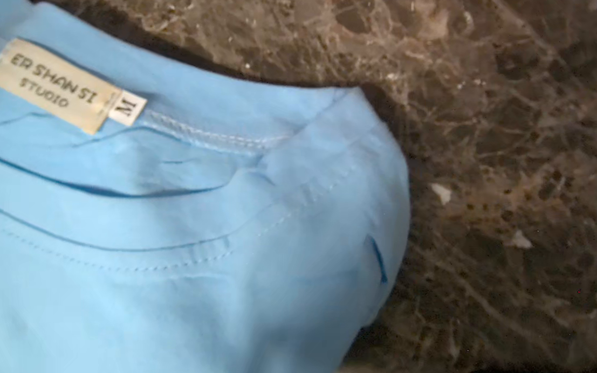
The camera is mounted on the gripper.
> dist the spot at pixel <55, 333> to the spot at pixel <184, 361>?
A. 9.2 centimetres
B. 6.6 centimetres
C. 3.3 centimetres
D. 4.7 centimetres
D
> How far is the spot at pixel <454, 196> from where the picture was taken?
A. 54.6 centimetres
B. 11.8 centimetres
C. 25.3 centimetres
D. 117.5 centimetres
B
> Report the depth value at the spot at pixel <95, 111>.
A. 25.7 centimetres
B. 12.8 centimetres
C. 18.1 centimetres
B
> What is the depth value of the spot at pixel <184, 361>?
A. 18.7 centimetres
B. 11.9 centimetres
B
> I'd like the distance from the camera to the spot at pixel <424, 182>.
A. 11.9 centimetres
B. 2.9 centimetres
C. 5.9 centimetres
A
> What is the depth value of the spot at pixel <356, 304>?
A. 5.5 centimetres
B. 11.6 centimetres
B
